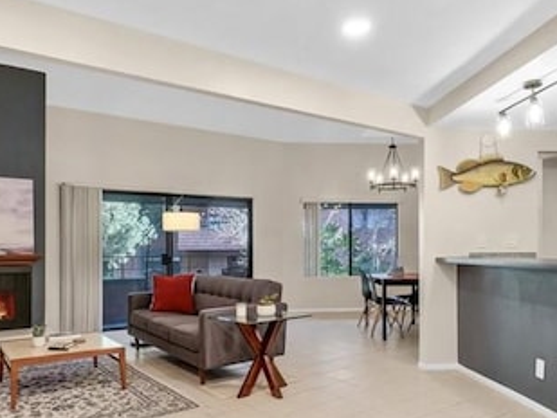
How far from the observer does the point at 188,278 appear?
215 inches

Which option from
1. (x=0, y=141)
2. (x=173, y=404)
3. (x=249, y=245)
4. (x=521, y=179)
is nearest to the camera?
(x=173, y=404)

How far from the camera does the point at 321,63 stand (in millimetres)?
3719

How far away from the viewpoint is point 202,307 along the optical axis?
516 cm

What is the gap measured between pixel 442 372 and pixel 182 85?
3437 mm

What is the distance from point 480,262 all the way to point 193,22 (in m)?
2.78

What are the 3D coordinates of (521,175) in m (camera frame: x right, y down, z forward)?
(2.32, -0.30, 4.57)

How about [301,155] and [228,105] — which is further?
[301,155]

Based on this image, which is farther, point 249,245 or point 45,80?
point 249,245

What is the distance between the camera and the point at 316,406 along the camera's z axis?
11.5ft

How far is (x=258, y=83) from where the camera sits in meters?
3.71

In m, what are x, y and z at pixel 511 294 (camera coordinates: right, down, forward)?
(1.87, 0.70, 3.78)

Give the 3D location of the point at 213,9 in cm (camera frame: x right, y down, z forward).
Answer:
(-39, -117, 296)

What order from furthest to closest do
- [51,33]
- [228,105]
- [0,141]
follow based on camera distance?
[228,105] → [0,141] → [51,33]

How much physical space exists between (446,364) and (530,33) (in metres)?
2.97

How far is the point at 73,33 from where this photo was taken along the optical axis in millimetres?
2972

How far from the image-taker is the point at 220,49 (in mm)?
3481

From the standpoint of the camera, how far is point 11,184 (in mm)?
5441

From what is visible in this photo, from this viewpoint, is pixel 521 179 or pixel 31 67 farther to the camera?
pixel 31 67

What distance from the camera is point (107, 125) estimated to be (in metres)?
6.83

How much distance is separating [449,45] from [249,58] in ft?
4.67

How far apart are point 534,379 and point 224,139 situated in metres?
5.75

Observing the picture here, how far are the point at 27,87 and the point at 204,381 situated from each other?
3.98 metres
